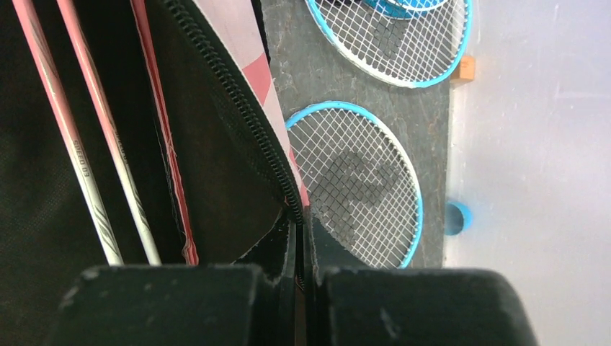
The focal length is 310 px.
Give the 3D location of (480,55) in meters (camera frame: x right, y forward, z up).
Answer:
(0.235, 0.410, 0.157)

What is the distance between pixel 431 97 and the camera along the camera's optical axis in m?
0.40

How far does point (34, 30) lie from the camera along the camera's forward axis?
16.1 cm

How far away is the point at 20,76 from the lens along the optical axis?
16.9 centimetres

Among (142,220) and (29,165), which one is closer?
(29,165)

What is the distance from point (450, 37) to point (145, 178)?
37.0cm

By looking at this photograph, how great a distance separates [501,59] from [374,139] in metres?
0.20

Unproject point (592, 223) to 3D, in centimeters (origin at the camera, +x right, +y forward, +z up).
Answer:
(30.2, 32.3, -5.1)

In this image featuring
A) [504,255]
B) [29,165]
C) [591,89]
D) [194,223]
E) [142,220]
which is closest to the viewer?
[29,165]

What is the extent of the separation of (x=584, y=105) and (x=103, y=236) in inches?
17.86

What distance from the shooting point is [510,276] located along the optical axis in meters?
0.40

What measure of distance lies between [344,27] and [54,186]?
0.27 meters

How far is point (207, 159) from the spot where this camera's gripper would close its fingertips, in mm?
105

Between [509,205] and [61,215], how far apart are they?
0.46m

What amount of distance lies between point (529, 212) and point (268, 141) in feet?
1.29

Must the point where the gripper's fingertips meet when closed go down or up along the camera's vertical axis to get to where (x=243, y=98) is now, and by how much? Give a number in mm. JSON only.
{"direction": "up", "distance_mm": 40}

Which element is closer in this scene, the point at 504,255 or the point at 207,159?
the point at 207,159

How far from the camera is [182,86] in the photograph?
0.21 metres

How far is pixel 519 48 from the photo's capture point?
371 mm

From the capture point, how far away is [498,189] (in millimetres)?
400

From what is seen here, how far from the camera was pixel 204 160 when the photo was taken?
0.23 m

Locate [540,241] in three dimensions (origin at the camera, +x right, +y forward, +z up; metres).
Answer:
(0.279, 0.364, -0.080)

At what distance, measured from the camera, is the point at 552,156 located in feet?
1.14

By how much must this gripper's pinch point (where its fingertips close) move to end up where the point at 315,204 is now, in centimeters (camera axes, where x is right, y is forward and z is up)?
(1.4, 16.8, -1.4)

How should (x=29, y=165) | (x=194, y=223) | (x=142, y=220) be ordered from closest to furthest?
(x=29, y=165), (x=142, y=220), (x=194, y=223)

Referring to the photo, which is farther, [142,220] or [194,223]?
[194,223]

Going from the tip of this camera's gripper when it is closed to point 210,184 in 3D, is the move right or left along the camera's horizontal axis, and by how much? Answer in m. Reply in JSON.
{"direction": "left", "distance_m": 0.067}
